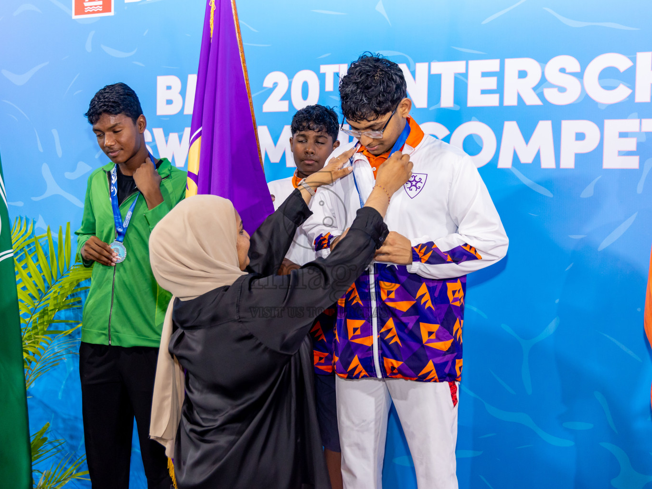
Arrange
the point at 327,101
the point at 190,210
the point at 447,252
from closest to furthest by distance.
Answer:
the point at 190,210
the point at 447,252
the point at 327,101

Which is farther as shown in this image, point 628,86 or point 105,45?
point 105,45

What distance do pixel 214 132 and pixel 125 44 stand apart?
1294 millimetres

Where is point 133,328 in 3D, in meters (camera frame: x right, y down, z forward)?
(-0.80, 0.35, 2.15)

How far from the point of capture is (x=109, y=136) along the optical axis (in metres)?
2.19

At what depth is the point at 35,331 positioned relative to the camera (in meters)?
2.56

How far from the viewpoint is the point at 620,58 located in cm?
210

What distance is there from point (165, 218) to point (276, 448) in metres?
0.70

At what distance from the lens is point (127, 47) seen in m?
2.75

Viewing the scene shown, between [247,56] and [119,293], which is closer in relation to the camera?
[119,293]

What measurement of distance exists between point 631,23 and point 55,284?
2835mm

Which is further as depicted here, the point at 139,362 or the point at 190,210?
the point at 139,362

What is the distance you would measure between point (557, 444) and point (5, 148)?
130 inches

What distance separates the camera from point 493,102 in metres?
2.25

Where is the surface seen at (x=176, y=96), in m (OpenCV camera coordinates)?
(-0.78, -0.77, 2.70)

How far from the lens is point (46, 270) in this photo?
2.54 m

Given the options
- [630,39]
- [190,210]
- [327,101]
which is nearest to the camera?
[190,210]

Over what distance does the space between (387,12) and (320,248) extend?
125 centimetres

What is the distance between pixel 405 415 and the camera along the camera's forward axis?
1.72 m

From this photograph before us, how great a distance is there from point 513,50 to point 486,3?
0.24 metres

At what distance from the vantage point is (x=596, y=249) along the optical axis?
2196mm

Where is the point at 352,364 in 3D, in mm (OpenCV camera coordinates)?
(89, 398, 1713)

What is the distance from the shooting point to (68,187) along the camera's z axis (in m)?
2.89
